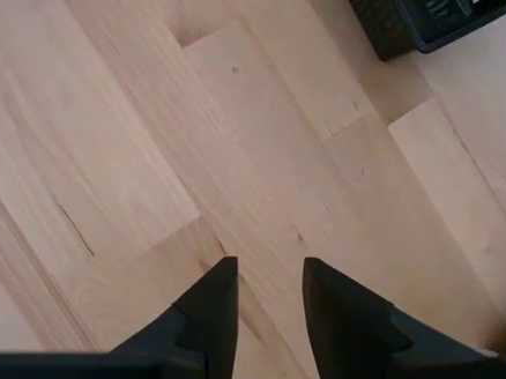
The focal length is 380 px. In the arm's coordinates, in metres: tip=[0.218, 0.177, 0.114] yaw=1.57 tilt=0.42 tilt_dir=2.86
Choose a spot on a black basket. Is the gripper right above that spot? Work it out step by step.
Black basket: pixel (408, 24)
Going straight down, the gripper lands at: (233, 248)
Offset right in the image ≈ 0.095 m
Offset up in the image ≈ 0.128 m
Image right, in the arm's axes = (cos(yaw), sin(yaw)) = (cos(1.57), sin(1.57)) = (0.001, 1.000)
Image up, in the arm's axes = (-sin(yaw), cos(yaw)) = (-1.000, 0.001)
Move = offset right * image right + offset up * image up = 0.095 * (0.001, 1.000) + 0.128 * (-1.000, 0.001) = (-0.128, 0.095) m
Target = tip + move = (0.218, 0.177) + (-0.128, 0.095) = (0.090, 0.272) m
Distance to move = sqrt((-0.128)^2 + 0.095^2) = 0.159 m
Lined up (within 0.02 m)? 0.159 >= 0.02, so no
